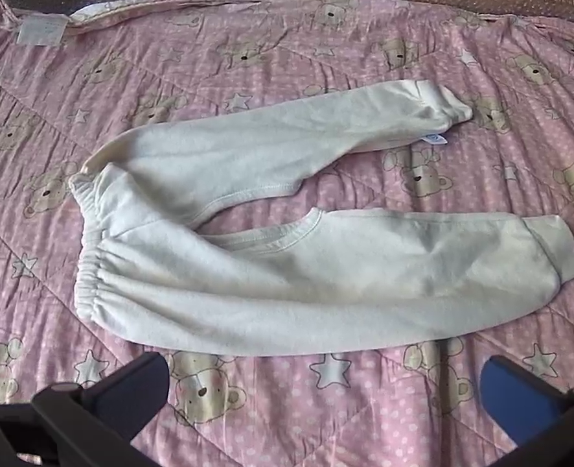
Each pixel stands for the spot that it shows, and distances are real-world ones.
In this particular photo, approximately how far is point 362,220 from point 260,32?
30.5cm

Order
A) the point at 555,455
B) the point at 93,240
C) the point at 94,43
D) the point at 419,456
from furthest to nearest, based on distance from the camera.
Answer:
the point at 94,43 > the point at 93,240 > the point at 419,456 > the point at 555,455

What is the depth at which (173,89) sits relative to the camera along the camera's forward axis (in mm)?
505

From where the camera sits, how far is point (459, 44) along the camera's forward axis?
0.544 metres

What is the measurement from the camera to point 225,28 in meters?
0.562

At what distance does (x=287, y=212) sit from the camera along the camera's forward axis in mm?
405

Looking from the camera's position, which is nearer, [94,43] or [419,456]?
[419,456]

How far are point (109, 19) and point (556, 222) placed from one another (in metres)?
0.568

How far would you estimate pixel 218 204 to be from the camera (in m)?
0.409

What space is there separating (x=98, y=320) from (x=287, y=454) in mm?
169

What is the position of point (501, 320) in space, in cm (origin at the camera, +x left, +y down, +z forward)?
(-15.9, 6.4, 33.3)

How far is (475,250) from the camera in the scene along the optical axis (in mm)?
370

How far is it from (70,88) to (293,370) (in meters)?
0.418

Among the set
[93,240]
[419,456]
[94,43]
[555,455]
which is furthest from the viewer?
[94,43]

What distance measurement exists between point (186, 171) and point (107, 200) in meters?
0.078

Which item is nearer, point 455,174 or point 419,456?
point 419,456

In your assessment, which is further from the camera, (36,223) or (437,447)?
(36,223)

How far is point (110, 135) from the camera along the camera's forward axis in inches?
18.26

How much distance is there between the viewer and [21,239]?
0.395 meters

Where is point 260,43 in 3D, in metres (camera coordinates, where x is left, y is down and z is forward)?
(0.034, -0.225, 0.547)

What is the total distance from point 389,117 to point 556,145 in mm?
183

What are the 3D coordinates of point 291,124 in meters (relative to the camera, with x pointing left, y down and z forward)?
(-0.004, -0.106, 0.463)

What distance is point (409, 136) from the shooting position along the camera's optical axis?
0.441m
